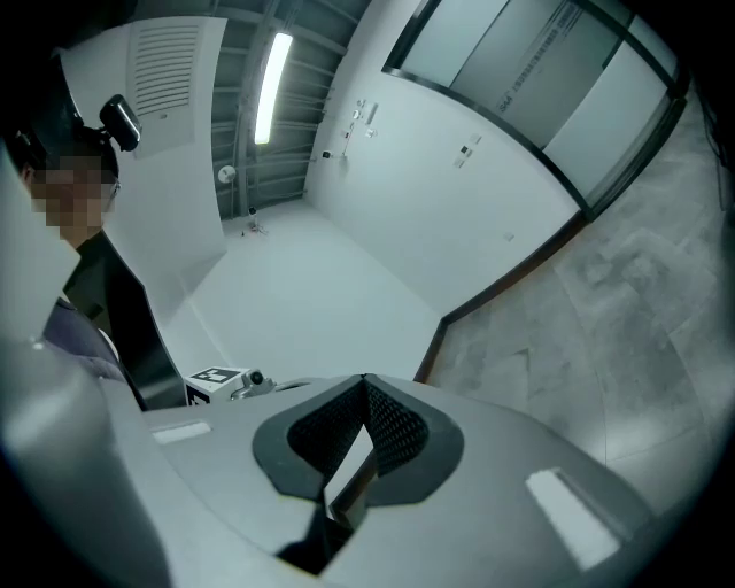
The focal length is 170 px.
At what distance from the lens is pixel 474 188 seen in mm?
1463

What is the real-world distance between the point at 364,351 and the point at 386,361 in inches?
10.68

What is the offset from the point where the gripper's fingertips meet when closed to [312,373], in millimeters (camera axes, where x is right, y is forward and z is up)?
(-475, 1389, -730)

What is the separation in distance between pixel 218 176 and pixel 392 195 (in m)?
2.072

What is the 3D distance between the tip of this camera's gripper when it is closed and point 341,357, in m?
1.714

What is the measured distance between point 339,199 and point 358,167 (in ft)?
2.007

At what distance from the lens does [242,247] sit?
194.1 cm

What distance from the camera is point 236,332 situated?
1.411 metres

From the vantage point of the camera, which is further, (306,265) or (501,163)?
(306,265)

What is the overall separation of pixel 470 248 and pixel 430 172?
3.163ft

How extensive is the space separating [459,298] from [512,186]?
4.718 ft

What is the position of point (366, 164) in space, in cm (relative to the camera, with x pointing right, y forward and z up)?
(3.0, 202.0, 166.5)

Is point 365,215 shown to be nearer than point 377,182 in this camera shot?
No

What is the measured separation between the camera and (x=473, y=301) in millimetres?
1988

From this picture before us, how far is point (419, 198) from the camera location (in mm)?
1864

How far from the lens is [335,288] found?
2.119 m

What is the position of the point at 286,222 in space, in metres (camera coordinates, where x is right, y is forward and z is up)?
(-1.215, 2.475, 1.056)

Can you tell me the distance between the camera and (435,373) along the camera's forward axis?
1.770 m

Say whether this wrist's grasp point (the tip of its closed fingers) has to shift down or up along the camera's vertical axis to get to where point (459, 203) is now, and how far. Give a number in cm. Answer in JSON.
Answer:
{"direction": "up", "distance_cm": 98.2}

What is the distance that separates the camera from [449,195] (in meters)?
1.651

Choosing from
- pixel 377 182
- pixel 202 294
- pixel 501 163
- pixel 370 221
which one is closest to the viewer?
pixel 501 163

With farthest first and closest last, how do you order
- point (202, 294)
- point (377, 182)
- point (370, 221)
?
point (370, 221) > point (377, 182) > point (202, 294)

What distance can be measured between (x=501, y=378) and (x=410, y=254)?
5.798ft

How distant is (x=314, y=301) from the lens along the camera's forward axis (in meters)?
1.916

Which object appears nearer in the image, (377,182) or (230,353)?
(230,353)

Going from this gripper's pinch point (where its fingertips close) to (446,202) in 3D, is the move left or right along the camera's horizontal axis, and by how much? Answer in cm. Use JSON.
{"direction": "right", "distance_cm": 91.1}

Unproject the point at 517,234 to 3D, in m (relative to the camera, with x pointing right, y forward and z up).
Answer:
(1.565, 1.400, 0.566)
